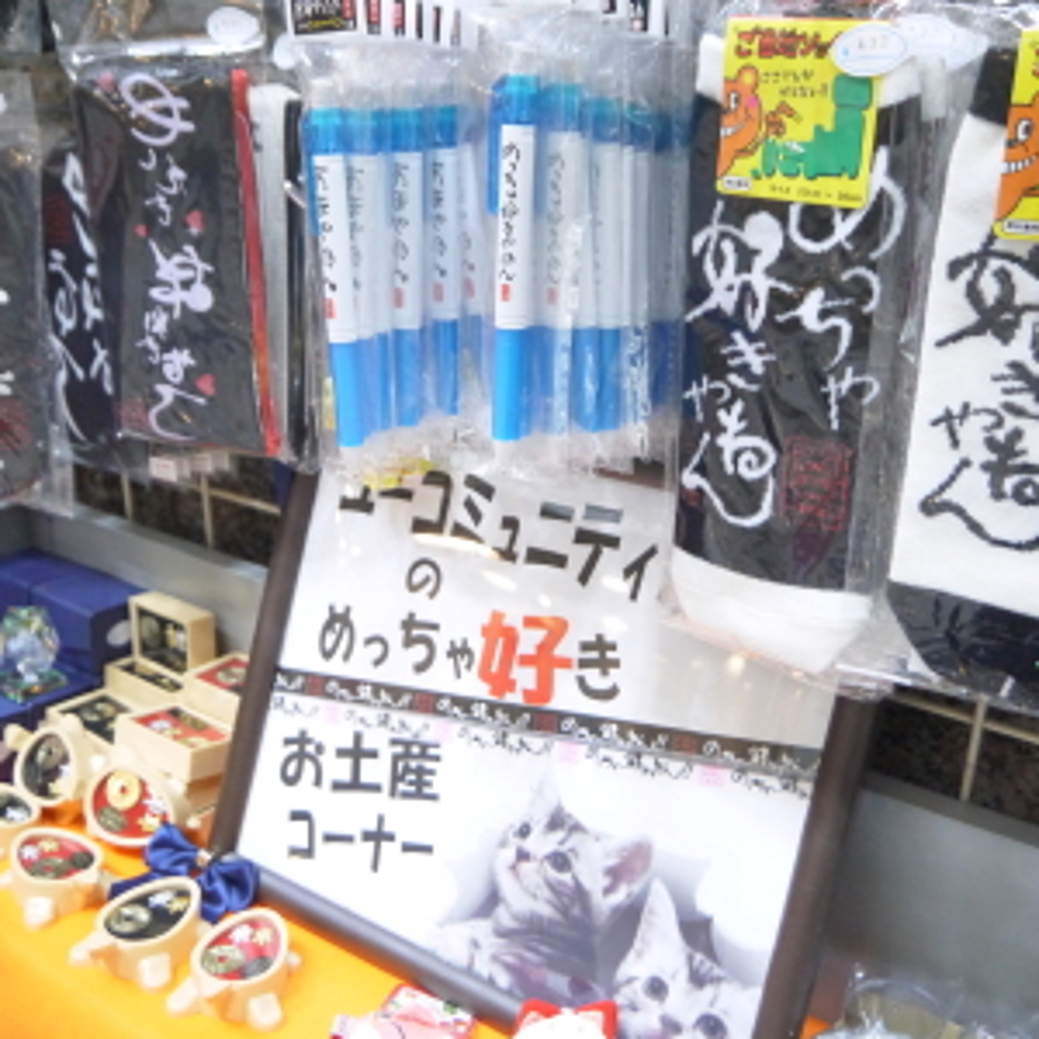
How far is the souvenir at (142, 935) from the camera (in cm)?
55.8
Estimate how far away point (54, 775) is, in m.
0.66
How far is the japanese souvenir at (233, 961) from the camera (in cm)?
55.0
